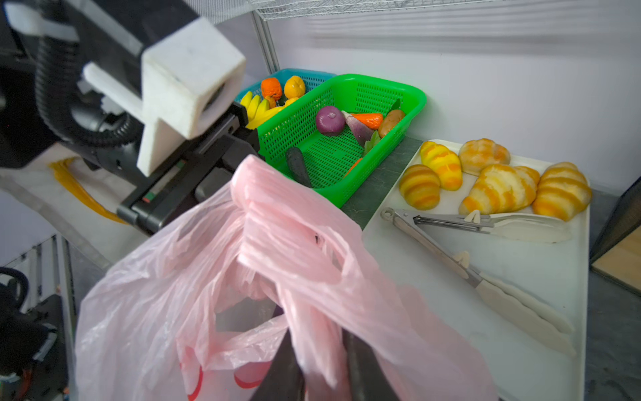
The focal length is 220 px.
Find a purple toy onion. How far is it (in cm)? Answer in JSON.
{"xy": [330, 120], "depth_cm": 55.3}
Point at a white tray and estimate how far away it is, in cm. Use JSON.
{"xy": [535, 373], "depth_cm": 23.4}
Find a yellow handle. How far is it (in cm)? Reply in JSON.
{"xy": [58, 166], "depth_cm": 29.3}
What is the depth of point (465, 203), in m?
0.367
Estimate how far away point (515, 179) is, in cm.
34.9
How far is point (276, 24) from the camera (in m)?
0.704
